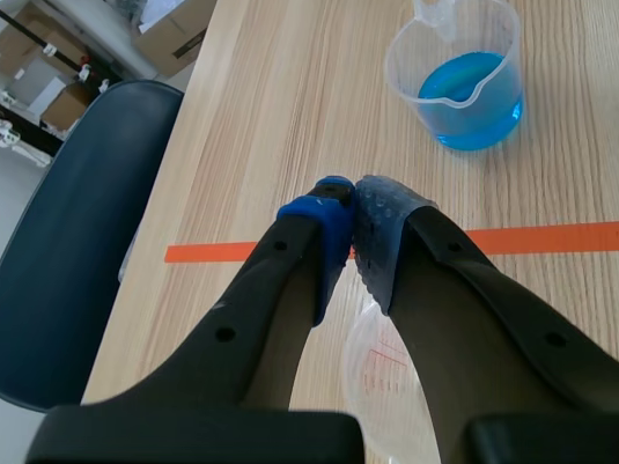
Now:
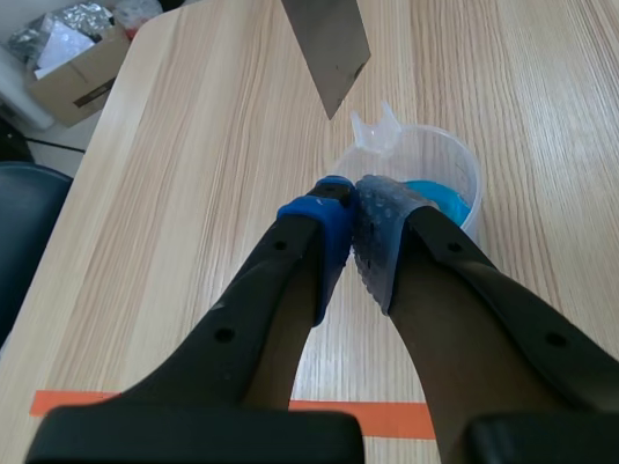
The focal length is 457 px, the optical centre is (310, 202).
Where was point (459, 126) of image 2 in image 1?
[519, 9]
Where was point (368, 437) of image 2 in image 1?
hidden
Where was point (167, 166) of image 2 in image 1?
[260, 73]
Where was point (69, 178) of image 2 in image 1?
[181, 93]
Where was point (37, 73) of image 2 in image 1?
[141, 28]
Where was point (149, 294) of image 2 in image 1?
[250, 171]
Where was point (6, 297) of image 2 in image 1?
[139, 187]
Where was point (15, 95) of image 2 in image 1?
[124, 51]
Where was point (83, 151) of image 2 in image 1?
[183, 98]
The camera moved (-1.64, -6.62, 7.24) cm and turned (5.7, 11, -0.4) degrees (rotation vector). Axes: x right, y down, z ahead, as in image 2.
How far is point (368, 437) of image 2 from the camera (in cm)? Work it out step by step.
Match in image 1: hidden, so can't triangulate
Estimated depth: about 27.4 cm
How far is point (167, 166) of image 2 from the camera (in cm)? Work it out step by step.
Match in image 1: (260, 73)
Lens distortion: small
Corrected for the turn = (260, 73) rotated by (-5.7, -11, 0.4) degrees = (171, 116)
Parallax in y = 116 - 166 = -50 px
Pixels from centre = 116 - 202 = -86 px
Depth = (focal length * move down - pixels from centre * move ahead) / parallax = (457 * (-6.62) - (-86) * 7.24) / (-50) = (-3025.34 - (-622.64)) / (-50) = -2402.7 / (-50) = 48.1 cm
